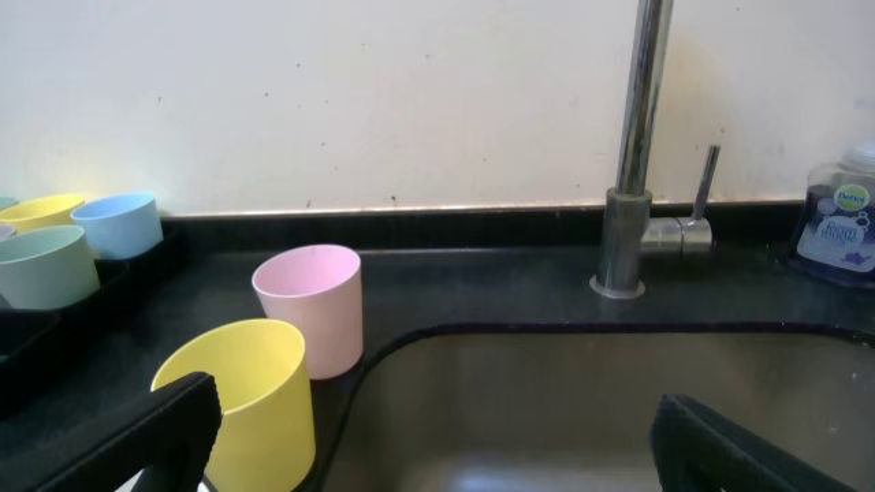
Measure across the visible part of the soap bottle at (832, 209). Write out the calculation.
Real size ≈ 10.6 cm
Opposite edges: (832, 163), (832, 280)
Size in pixels = 280 - 163 = 117 px
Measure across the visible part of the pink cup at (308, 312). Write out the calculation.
Real size ≈ 6.6 cm
Opposite edges: (265, 314), (361, 310)
Size in pixels = √((361 - 265)² + (314 - 310)²) = 96 px
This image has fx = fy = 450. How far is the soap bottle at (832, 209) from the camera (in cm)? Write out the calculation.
Depth = focal length · real size / size in pixels = 450 · 10.6 / 117 = 40.8 cm
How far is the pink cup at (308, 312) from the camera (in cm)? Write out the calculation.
Depth = focal length · real size / size in pixels = 450 · 6.6 / 96 = 30.9 cm
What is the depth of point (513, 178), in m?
0.477
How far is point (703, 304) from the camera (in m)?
0.381
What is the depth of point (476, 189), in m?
0.484
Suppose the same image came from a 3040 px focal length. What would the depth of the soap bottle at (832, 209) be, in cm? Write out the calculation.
Depth = focal length · real size / size in pixels = 3040 · 10.6 / 117 = 275.4 cm
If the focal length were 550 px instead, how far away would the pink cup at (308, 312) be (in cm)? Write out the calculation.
Depth = focal length · real size / size in pixels = 550 · 6.6 / 96 = 37.8 cm
